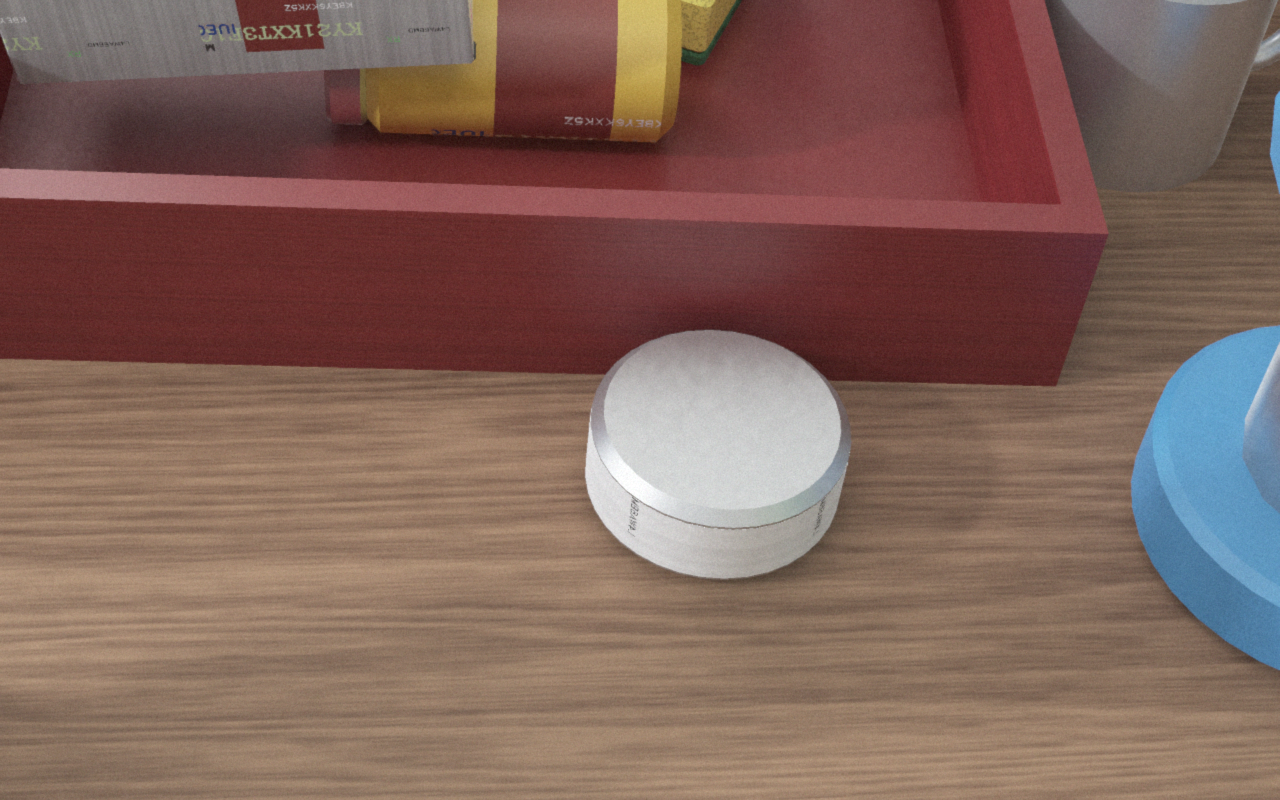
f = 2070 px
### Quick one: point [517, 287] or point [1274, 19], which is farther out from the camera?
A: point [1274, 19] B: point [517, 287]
A: point [1274, 19]

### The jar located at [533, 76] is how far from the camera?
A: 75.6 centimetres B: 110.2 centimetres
A: 75.6 centimetres

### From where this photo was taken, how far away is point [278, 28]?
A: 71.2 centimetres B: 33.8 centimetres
A: 71.2 centimetres

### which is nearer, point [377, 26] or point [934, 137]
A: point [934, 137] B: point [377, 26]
B: point [377, 26]

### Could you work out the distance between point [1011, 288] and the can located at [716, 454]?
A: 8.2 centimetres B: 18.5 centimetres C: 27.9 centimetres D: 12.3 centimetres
D: 12.3 centimetres

